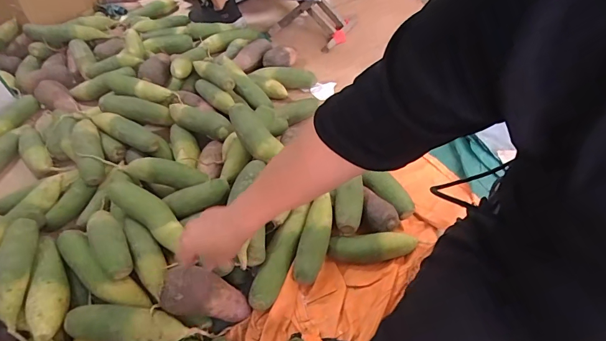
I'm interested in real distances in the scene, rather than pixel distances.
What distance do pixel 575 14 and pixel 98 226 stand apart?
73.3cm

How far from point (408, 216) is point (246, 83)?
0.58 meters

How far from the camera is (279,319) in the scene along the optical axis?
696 mm

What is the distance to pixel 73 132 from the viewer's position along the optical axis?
94.5 centimetres

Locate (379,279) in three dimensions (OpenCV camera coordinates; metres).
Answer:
(0.148, 0.213, 0.744)

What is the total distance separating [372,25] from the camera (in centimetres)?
142.9

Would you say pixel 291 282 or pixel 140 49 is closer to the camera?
pixel 291 282

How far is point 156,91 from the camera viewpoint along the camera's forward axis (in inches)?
40.85

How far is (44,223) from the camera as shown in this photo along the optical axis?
2.688ft

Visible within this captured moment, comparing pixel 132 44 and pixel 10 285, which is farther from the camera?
pixel 132 44

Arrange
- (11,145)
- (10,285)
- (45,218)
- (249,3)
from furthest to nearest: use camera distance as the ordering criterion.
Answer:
(249,3), (11,145), (45,218), (10,285)

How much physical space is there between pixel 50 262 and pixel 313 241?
18.76 inches

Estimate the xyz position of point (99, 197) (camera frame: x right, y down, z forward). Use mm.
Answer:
(-459, 61, 861)

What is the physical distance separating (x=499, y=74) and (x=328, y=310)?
58.8 cm

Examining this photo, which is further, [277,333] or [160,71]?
[160,71]

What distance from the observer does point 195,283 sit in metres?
0.63

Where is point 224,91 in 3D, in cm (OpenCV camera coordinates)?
(-21.1, -21.5, 103.5)

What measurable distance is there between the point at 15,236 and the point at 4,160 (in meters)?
0.43

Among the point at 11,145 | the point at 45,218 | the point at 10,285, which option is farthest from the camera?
the point at 11,145

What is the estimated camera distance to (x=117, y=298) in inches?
25.49

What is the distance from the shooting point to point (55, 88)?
1.13 m

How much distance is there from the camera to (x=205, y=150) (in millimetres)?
917

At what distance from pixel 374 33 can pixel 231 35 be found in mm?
514
